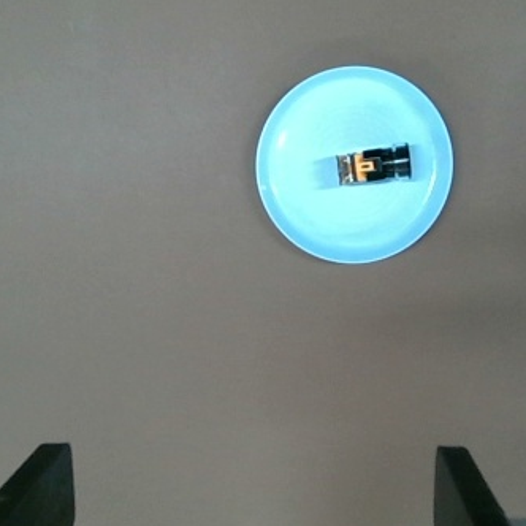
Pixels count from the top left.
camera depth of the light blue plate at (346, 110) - 58.1 cm
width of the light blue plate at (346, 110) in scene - 18.4 cm
